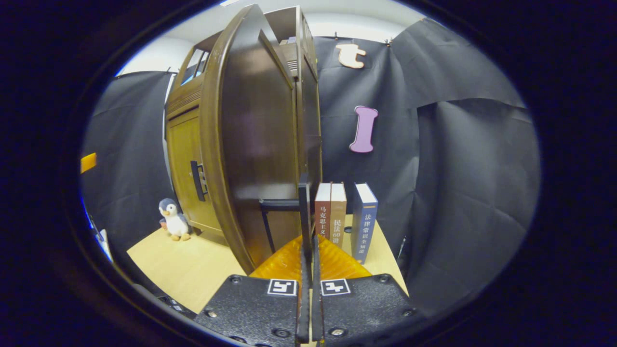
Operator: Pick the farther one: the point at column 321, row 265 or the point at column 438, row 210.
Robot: The point at column 438, row 210
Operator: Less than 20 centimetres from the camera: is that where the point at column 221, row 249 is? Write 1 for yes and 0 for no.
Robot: 0
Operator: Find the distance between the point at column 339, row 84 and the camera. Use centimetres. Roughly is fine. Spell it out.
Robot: Seventy-five centimetres
